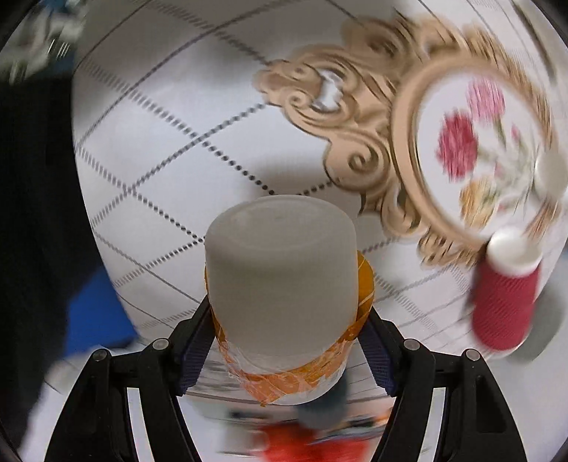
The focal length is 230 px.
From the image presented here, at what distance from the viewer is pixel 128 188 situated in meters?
0.149

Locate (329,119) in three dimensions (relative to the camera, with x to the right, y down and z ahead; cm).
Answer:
(2.9, -7.1, 13.1)

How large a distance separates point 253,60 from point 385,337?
0.159 m

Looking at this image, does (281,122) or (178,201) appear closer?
(281,122)

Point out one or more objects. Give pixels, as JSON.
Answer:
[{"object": "orange band", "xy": [364, 286]}]

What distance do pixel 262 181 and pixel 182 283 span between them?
13.6 centimetres

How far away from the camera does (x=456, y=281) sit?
0.669 feet

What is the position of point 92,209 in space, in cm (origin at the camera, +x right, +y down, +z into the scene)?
(-17.8, -2.2, 15.5)

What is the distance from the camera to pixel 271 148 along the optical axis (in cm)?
14.1

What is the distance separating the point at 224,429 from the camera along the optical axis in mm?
511

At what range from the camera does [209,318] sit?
0.091 metres

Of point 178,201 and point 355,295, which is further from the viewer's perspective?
point 178,201

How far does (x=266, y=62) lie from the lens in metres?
0.111

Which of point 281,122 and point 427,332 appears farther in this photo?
point 427,332

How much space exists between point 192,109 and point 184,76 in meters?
0.025

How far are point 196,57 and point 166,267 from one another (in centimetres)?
18.4

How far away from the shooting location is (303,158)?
0.145 metres

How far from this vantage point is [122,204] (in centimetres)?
15.6
